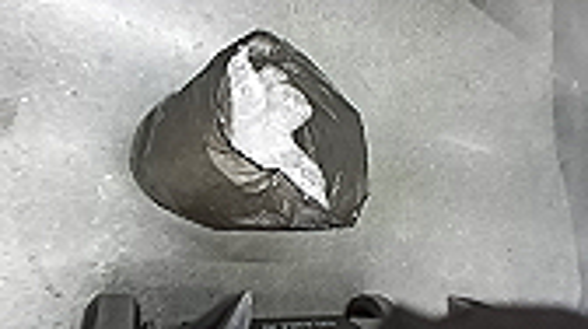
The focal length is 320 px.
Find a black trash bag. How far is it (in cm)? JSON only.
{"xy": [229, 190], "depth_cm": 39.6}
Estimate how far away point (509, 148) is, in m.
1.254
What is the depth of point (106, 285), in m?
0.558
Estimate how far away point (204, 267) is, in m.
0.638
